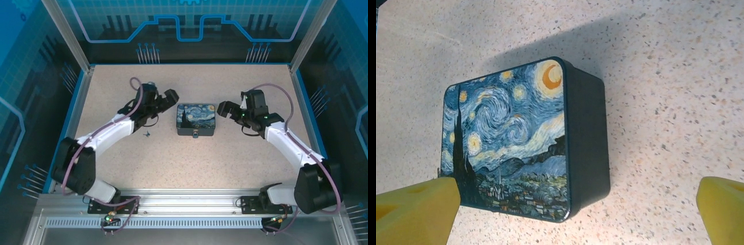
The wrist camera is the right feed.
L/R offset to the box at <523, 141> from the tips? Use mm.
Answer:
Roughly 44 millimetres to the left for the box at <523, 141>.
